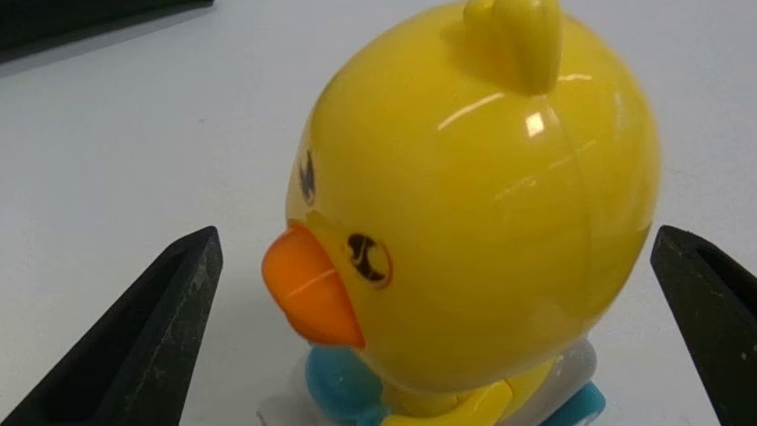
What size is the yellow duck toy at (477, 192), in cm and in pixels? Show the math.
Physical size ≈ 5.5 cm
Opposite edges: (320, 345), (617, 58)
Size in pixels = √((617 - 320)² + (345 - 58)²) = 413 px
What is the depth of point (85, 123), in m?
0.24
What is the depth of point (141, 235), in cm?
20.7
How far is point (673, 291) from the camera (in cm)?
11.5
